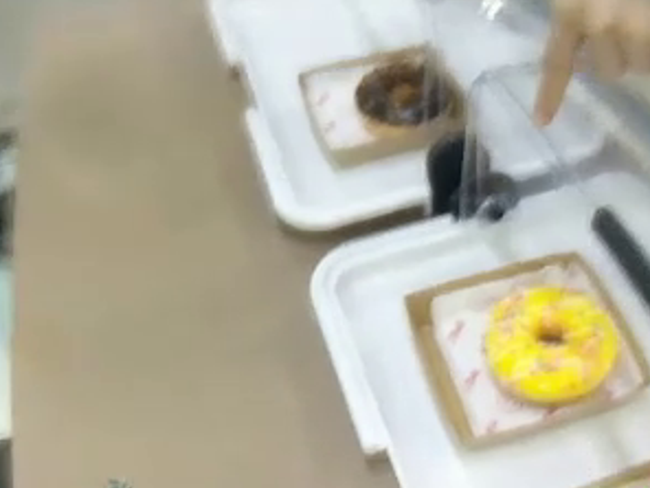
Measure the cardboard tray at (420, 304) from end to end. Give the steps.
Actual size ≈ 14.6 cm
Edge pixels: (429, 378), (622, 317)
Apparent size = √((622 - 429)² + (378 - 317)²) = 202 px
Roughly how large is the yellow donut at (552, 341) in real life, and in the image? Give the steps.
Actual size ≈ 9.3 cm
Edge pixels: (486, 336), (616, 357)
Apparent size = √((616 - 486)² + (357 - 336)²) = 132 px
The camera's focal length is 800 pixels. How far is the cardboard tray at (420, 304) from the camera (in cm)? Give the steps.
Distance = focal length · actual size / apparent size = 800 · 14.6 / 202 = 57.8 cm
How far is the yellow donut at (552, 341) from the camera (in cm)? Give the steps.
Distance = focal length · actual size / apparent size = 800 · 9.3 / 132 = 56.4 cm
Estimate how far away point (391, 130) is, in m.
0.718
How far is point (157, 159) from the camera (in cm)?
77.6
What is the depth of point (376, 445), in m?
0.513
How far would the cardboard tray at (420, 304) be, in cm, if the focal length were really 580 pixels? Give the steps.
Distance = focal length · actual size / apparent size = 580 · 14.6 / 202 = 41.9 cm
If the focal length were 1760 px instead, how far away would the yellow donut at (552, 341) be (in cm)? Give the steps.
Distance = focal length · actual size / apparent size = 1760 · 9.3 / 132 = 124.0 cm
